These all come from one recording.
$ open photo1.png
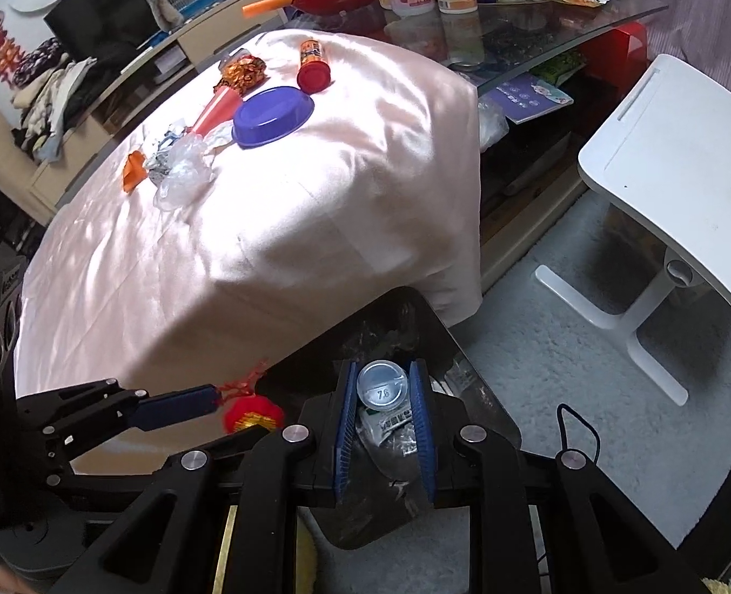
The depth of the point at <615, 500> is two inches.
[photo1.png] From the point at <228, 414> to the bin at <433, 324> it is eight inches.
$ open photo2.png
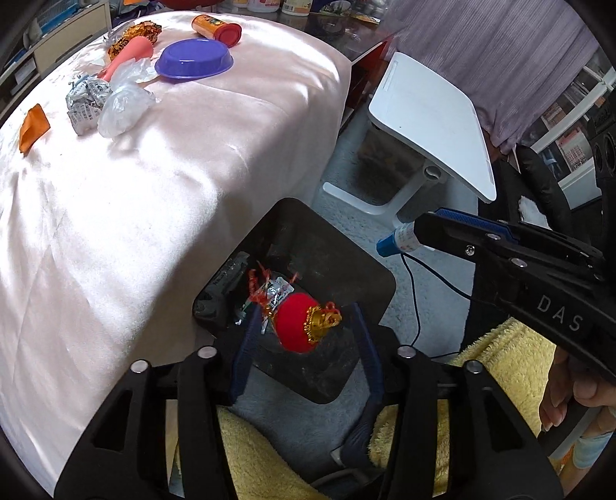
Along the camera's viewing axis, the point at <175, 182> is four inches out.
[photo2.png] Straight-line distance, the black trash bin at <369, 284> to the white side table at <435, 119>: seventeen inches.
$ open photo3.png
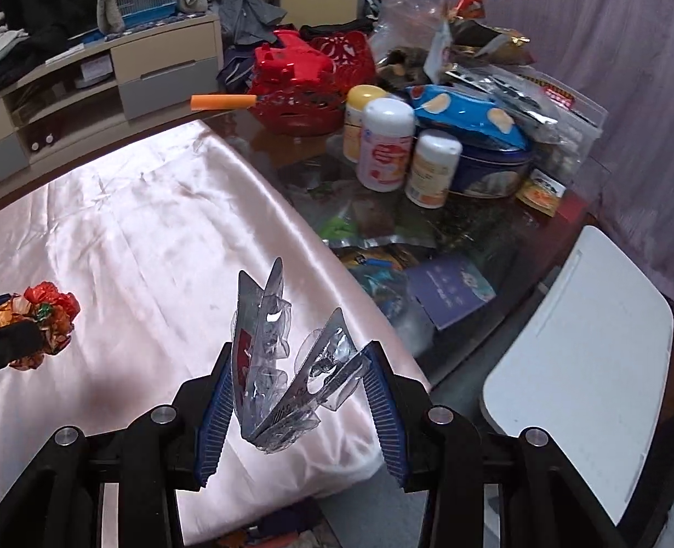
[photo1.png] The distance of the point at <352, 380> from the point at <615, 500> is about three inches.
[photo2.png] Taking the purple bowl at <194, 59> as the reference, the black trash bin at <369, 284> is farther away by six inches.
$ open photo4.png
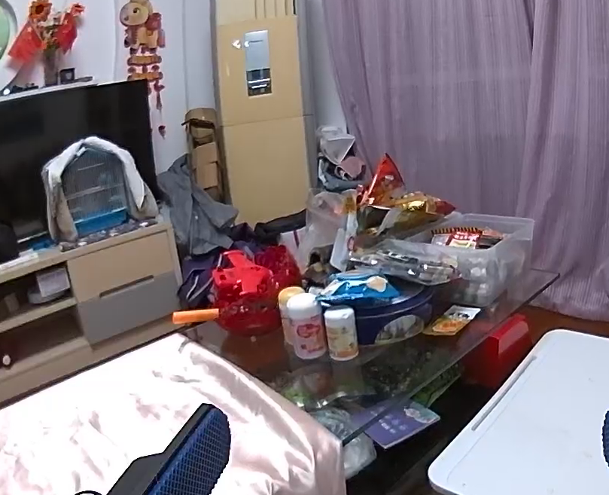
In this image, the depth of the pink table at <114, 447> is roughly twenty-three inches.
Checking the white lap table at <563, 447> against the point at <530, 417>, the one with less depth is the white lap table at <563, 447>.
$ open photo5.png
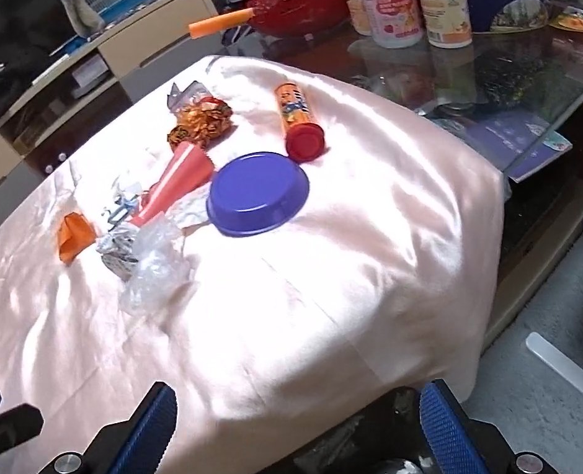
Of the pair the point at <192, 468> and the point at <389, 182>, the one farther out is the point at <389, 182>.
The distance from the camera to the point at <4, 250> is seventeen inches.
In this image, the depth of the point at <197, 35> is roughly eighteen inches.
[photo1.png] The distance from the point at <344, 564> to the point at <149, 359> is eighteen inches.
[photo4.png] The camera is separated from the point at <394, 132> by eighty-six inches.
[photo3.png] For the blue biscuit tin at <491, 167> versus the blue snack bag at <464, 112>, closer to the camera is the blue snack bag.
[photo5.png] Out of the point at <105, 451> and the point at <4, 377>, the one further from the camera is the point at <4, 377>.
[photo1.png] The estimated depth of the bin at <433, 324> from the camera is twelve inches.
